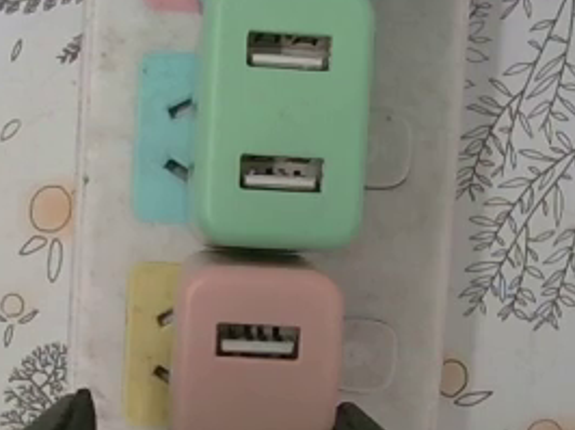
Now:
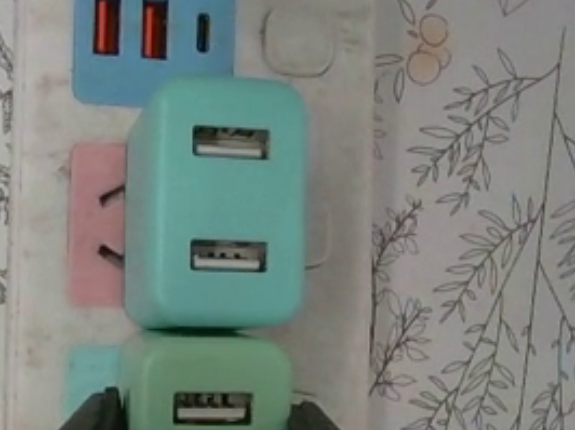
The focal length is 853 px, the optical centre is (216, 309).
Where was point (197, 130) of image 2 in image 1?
moved
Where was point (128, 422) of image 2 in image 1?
on the gripper
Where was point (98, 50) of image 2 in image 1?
out of view
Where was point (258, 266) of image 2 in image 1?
moved
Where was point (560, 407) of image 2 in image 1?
out of view
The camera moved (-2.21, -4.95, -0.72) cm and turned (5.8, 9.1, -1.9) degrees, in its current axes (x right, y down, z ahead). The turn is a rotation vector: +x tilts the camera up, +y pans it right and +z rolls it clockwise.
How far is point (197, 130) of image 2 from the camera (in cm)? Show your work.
Same point in image 1: it moved, so can't triangulate
Depth: about 13.4 cm
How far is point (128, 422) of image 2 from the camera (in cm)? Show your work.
Same point in image 1: it moves with the camera, so can't triangulate
Depth: about 13.4 cm
